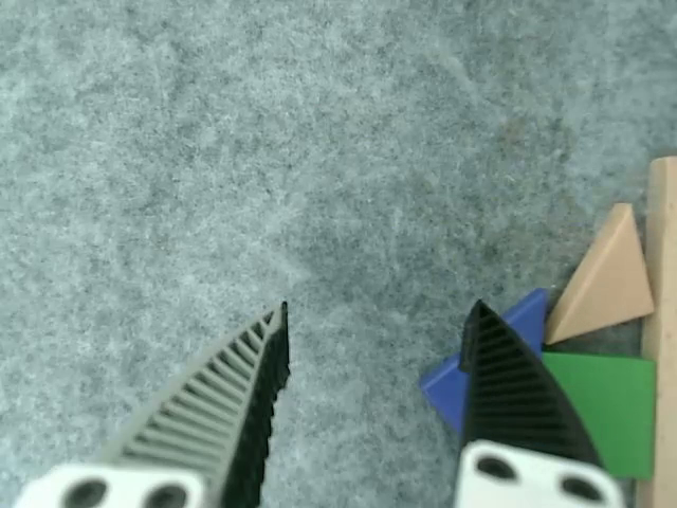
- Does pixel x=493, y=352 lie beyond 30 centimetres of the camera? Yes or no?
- No.
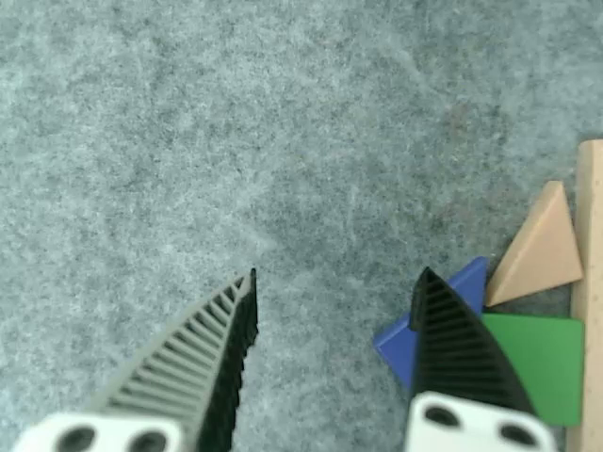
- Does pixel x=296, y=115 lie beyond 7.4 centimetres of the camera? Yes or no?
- Yes.
